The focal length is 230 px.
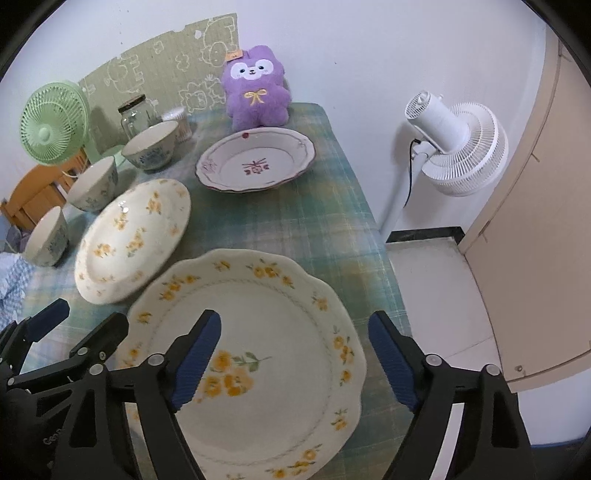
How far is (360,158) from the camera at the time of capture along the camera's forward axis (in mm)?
672

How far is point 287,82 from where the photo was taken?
1.488 feet

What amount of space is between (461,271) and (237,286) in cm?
124.3

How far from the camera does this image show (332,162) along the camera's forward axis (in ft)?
1.099

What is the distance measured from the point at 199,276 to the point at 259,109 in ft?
1.157

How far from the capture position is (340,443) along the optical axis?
0.372 ft

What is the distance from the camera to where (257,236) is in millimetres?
258

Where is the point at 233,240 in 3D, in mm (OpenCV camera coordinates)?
(-70, -14, 257)

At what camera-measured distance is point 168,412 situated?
0.048 meters

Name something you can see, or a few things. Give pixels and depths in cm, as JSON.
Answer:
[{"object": "scalloped plate", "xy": [258, 354], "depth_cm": 17.9}, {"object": "white fan", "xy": [454, 144], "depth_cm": 39.8}]

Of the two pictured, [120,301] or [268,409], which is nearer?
[268,409]

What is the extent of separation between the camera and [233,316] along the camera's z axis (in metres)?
0.199

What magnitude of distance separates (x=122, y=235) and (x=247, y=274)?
227 millimetres

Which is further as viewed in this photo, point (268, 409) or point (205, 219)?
point (205, 219)

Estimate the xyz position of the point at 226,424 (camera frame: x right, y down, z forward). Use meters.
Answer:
(-0.056, 0.143, 0.144)

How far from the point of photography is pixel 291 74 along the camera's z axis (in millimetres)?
436

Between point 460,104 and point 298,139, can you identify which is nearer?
point 298,139
